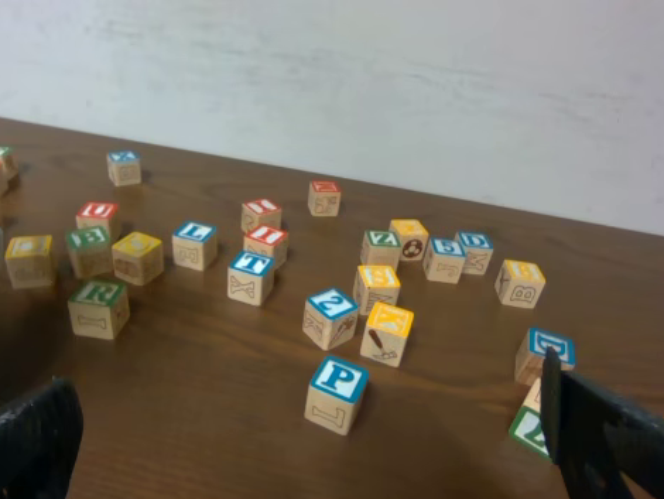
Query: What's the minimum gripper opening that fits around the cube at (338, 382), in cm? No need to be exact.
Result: 3 centimeters.
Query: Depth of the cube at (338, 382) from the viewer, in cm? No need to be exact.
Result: 28 centimeters.
